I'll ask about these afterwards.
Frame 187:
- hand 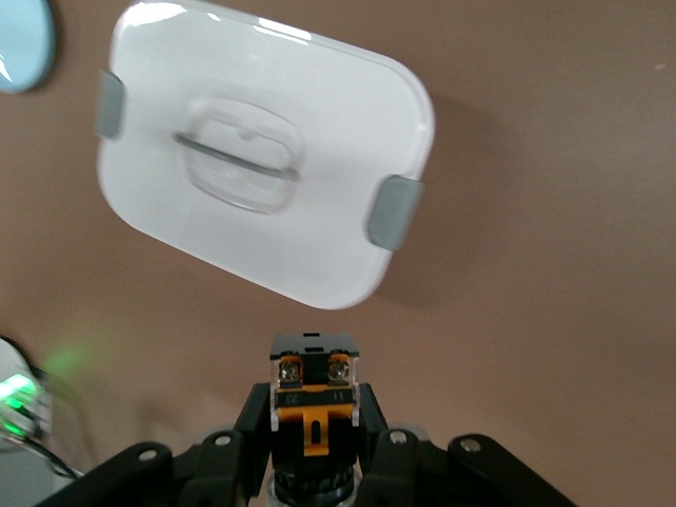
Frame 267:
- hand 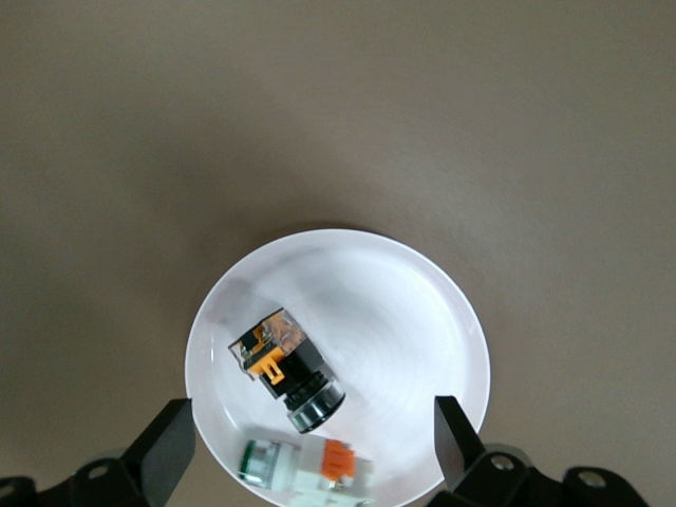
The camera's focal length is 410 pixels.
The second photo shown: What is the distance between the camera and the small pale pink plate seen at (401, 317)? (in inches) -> 10.0 inches
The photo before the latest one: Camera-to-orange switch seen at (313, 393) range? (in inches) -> 4.9 inches
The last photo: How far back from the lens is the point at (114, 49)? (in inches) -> 9.5 inches
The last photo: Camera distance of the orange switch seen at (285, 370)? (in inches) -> 8.9 inches
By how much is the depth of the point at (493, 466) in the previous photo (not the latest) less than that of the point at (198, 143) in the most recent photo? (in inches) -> 5.8 inches
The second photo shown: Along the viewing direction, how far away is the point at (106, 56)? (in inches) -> 9.6 inches
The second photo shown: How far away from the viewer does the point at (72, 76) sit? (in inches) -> 9.6 inches
